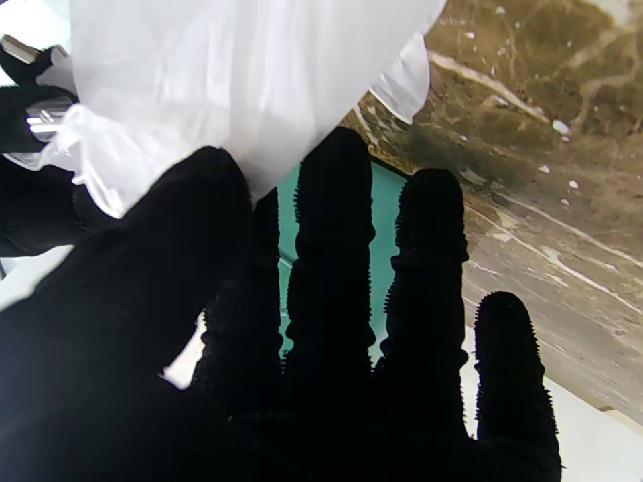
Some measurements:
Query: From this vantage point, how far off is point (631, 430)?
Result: 43.4 cm.
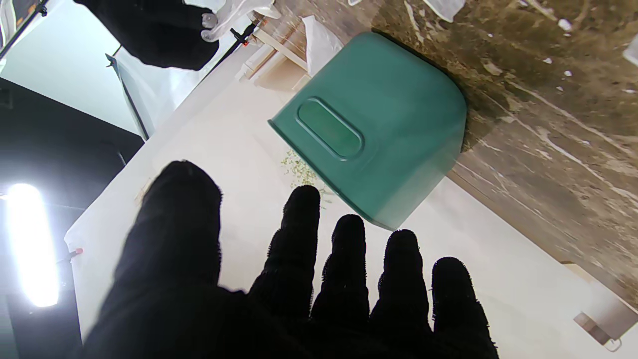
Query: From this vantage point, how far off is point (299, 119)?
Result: 26.7 cm.
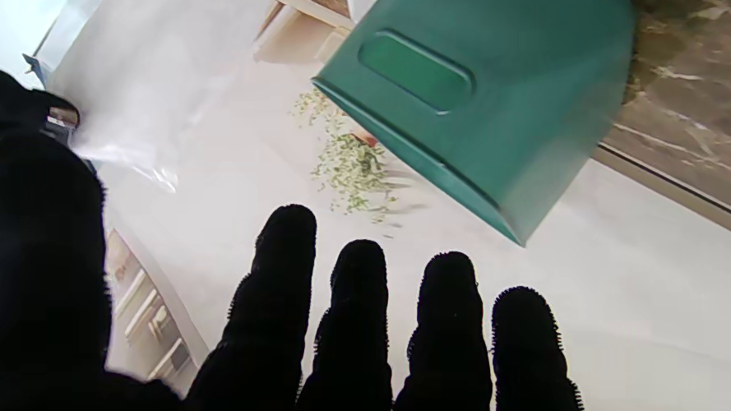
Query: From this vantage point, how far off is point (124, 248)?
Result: 102.9 cm.
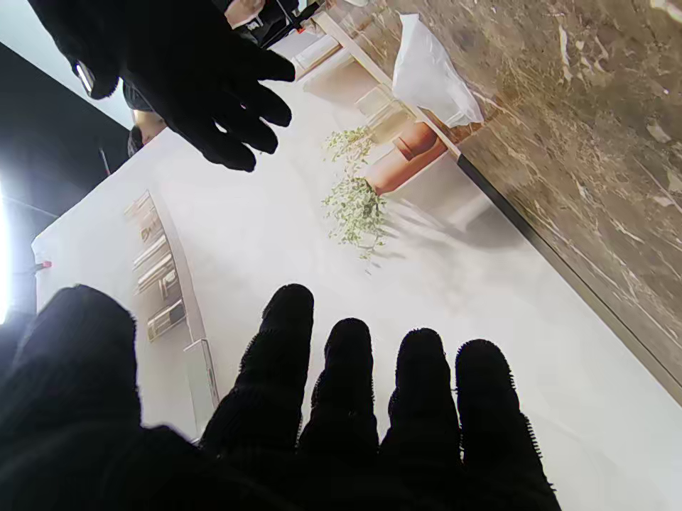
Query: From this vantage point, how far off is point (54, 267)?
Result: 123.5 cm.
